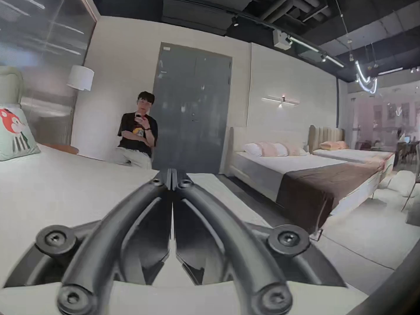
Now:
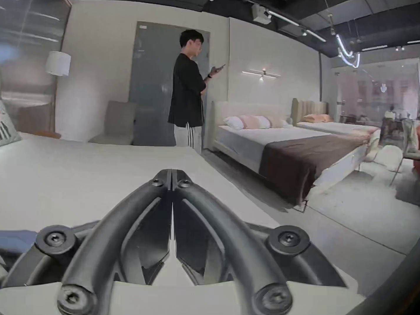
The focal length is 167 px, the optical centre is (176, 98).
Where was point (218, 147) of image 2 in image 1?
[235, 173]
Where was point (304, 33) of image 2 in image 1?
[323, 59]
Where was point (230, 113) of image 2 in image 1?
[249, 140]
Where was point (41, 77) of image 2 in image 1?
[62, 89]
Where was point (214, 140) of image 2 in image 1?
[231, 166]
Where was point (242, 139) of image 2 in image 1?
[260, 167]
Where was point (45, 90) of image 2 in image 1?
[65, 101]
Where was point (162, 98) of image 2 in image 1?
[182, 120]
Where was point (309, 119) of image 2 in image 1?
[326, 146]
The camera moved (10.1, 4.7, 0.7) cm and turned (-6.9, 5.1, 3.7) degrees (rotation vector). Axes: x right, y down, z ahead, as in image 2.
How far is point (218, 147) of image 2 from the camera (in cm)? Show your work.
In image 1: (235, 173)
Lens distortion: too large to triangulate
Estimated depth ≈ 273.6 cm
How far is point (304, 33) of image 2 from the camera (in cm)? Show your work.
In image 1: (323, 59)
Lens distortion: too large to triangulate
Estimated depth ≈ 279.0 cm
